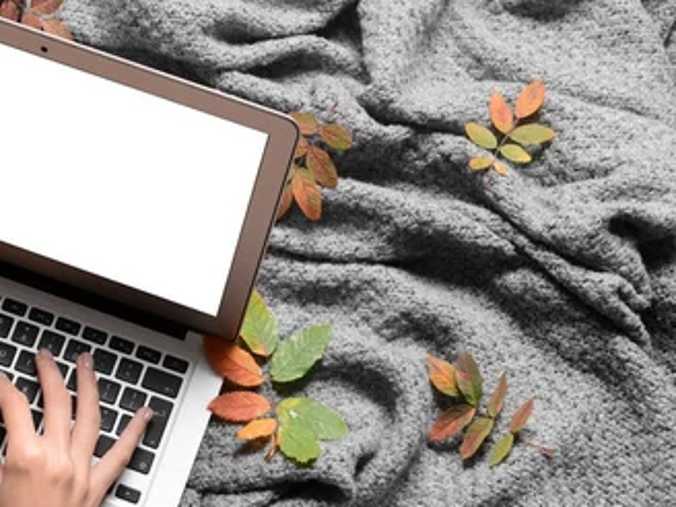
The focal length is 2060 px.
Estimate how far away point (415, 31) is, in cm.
147.6
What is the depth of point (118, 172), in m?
1.306
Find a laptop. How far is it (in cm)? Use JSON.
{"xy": [7, 252], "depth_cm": 139.6}
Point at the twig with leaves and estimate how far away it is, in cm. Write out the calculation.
Pixel: (285, 367)
Endpoints: (248, 301), (310, 464)
Apparent span = sqrt((310 - 248)^2 + (464 - 301)^2) = 174 px
Real span: about 11.9 cm
Depth = focal length * real span / apparent span = 2060 * 11.9 / 174 = 140.9 cm
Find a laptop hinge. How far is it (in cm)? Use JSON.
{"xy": [15, 273], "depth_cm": 141.4}
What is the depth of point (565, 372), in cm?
143.8
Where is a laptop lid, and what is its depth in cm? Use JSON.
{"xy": [34, 149], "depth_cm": 131.3}
